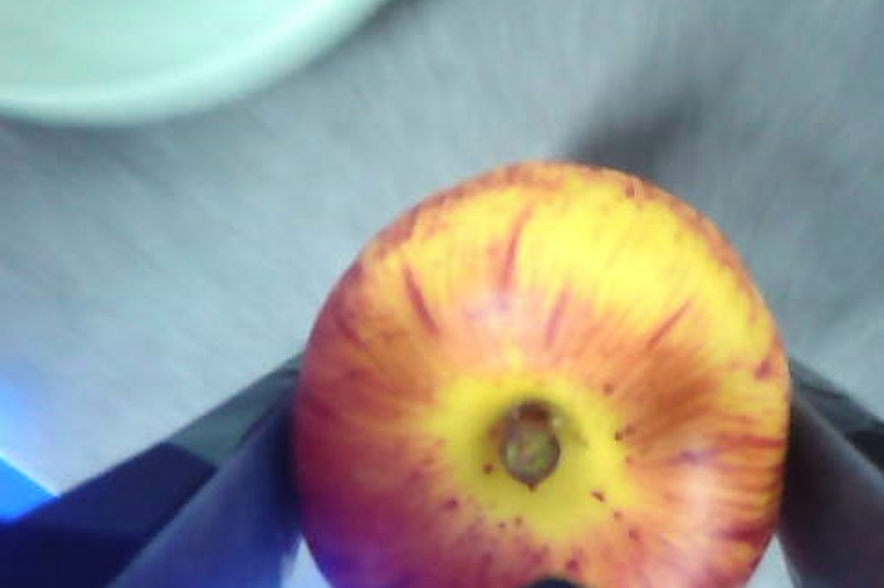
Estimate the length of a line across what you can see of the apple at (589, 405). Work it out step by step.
True size ≈ 6.1 cm
Edges: (296, 405), (787, 405)
Size in the image = 787 - 296 = 491 px
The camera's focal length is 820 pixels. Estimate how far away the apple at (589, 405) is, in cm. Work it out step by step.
Distance = focal length · true size / size in the image = 820 · 6.1 / 491 = 10.2 cm
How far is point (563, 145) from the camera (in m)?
0.183
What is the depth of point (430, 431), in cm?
9.5
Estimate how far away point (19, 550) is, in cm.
6.2
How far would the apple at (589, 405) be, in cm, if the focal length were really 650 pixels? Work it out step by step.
Distance = focal length · true size / size in the image = 650 · 6.1 / 491 = 8.1 cm
